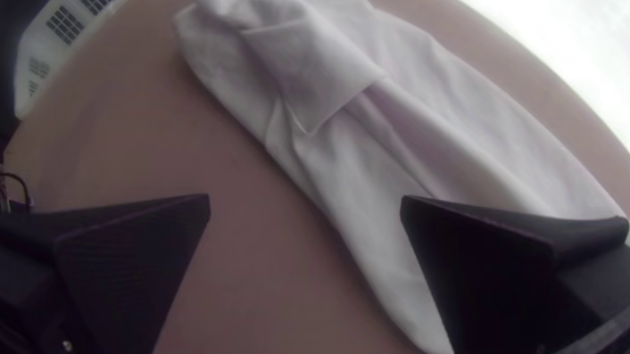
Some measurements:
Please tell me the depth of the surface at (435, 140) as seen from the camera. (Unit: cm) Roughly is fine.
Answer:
25
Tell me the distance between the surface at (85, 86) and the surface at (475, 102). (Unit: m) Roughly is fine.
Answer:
0.54
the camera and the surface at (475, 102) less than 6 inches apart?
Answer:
no
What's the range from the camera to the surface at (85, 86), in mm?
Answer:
378
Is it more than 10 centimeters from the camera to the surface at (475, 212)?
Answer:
no
